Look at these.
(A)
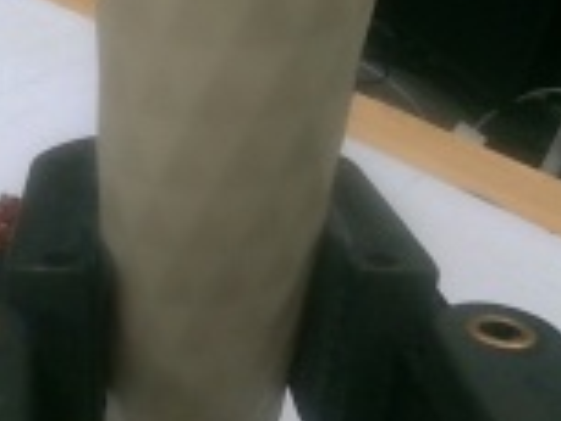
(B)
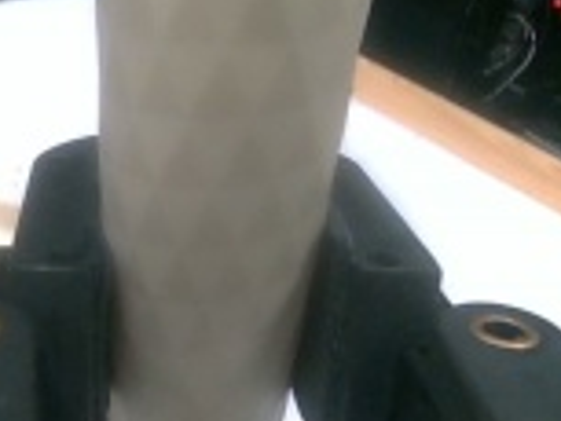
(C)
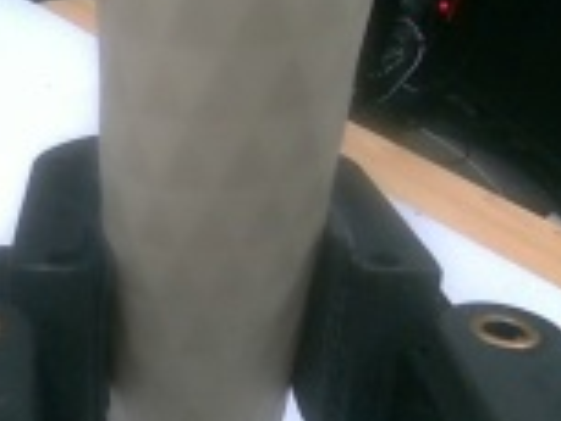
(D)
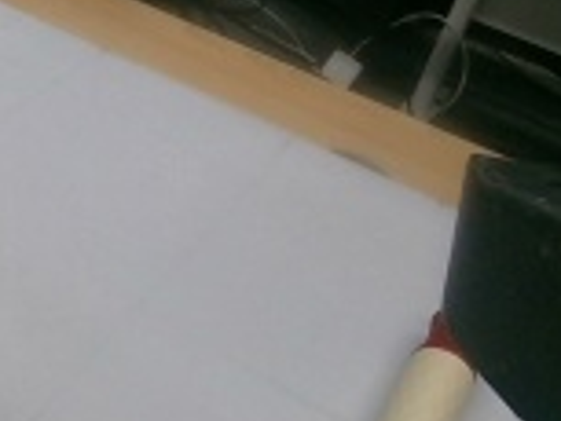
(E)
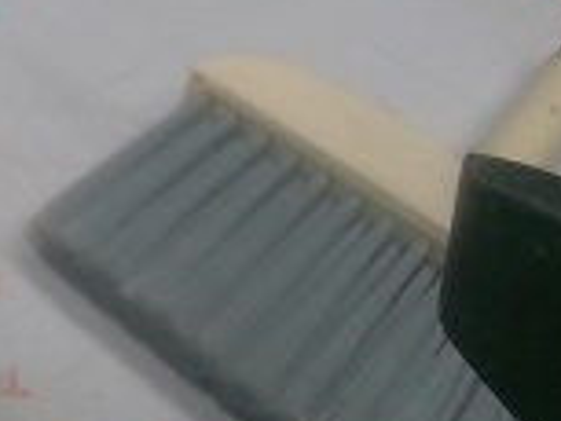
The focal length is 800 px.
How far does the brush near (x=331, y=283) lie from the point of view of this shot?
18.4 centimeters
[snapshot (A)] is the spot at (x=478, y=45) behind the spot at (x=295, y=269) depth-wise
Yes
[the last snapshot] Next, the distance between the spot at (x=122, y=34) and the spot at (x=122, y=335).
12.1 centimeters
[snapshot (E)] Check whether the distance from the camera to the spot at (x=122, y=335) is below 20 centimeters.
Yes
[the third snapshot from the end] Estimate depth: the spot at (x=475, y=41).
200.4 centimeters
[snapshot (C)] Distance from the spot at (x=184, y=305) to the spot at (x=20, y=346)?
1.9 centimeters
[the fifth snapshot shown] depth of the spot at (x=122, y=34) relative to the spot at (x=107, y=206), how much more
7.7 centimeters
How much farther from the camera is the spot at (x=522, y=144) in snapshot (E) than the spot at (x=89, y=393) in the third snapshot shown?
16.8 centimeters
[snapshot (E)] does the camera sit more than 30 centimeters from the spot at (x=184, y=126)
No
